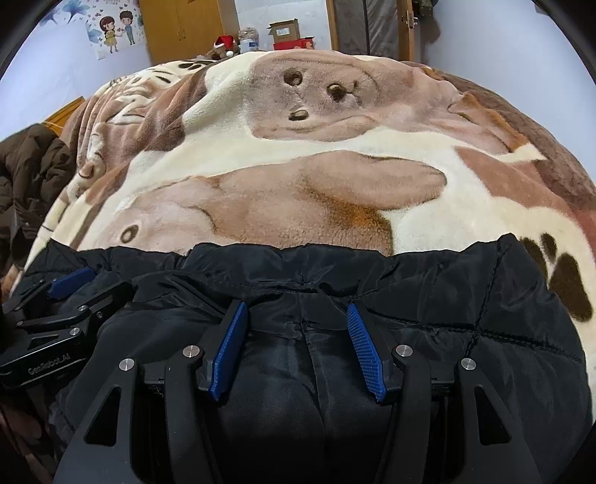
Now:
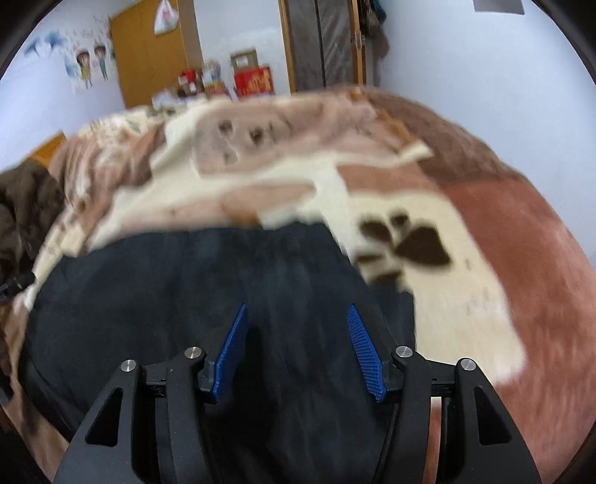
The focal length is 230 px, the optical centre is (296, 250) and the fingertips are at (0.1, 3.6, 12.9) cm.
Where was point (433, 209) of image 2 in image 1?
[570, 235]
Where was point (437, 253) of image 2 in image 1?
[581, 296]
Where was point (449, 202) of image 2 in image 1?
[581, 230]
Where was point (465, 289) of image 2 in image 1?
out of view
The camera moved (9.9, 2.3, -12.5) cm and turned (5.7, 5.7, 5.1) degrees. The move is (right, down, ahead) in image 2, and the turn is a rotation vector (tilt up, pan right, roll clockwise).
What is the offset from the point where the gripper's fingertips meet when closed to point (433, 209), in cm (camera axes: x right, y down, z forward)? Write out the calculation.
Same point in image 1: (570, 235)
Lens distortion: too large to triangulate
Depth ≈ 25.8 cm
Right of the camera ≈ 17.9 cm
Down from the camera ≈ -5.4 cm
Offset = (right, down, depth) - fingertips = (17.9, -5.4, 25.8) - (0.1, 3.6, 12.9) = (17.8, -9.0, 12.9) cm
Between the fingers? no
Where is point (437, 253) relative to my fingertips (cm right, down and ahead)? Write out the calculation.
Same point in image 1: (581, 296)
Lens distortion: too large to triangulate
Depth ≈ 21.9 cm
Right of the camera ≈ 15.6 cm
Down from the camera ≈ 0.3 cm
Offset = (right, down, depth) - fingertips = (15.6, 0.3, 21.9) - (0.1, 3.6, 12.9) = (15.5, -3.3, 9.0) cm
Between the fingers? no
